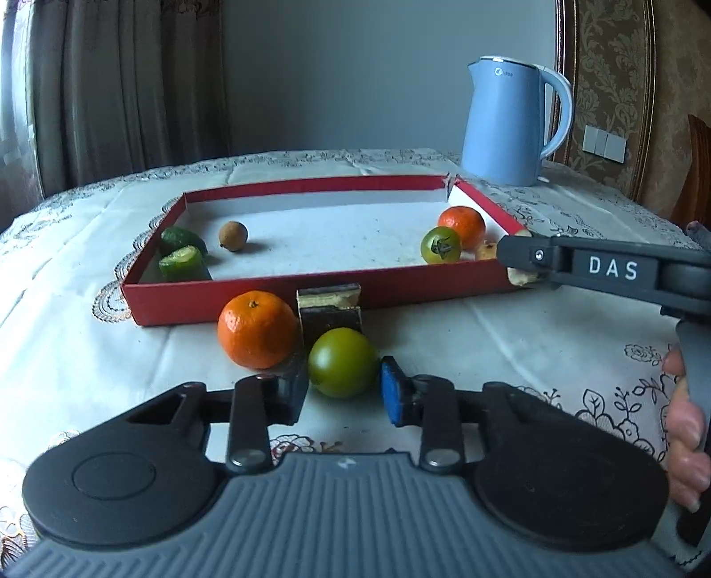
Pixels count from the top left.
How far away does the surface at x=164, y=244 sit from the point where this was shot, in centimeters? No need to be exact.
24
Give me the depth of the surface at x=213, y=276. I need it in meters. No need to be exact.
0.24
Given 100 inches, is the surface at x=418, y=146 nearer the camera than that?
yes
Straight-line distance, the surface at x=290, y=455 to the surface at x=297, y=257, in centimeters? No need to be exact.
22
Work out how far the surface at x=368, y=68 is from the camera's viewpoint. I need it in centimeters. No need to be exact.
100
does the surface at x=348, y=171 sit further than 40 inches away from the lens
no
